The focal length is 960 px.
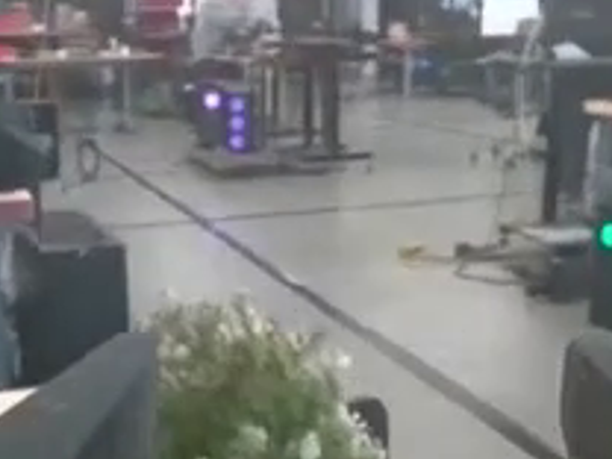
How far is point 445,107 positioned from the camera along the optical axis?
193.61 inches

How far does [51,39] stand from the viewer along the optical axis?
4.652 meters

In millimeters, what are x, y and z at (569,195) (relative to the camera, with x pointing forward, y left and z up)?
(4121, -1120, 143)

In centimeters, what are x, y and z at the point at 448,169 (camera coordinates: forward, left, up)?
(484.4, -71.3, 30.2)

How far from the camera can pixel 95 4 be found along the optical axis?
4.666 m

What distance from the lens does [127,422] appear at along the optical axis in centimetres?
9.4

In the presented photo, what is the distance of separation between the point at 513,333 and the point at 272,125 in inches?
78.58

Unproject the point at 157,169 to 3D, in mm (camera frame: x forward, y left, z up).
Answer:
(4938, 775, 311)

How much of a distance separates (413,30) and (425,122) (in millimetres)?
465

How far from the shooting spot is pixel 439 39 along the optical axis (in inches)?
190.34

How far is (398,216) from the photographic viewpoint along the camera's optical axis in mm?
4647

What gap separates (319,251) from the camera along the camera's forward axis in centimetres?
441.7

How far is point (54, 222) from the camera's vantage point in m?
2.660

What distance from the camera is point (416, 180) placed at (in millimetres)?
4840

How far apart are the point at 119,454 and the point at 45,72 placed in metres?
4.819
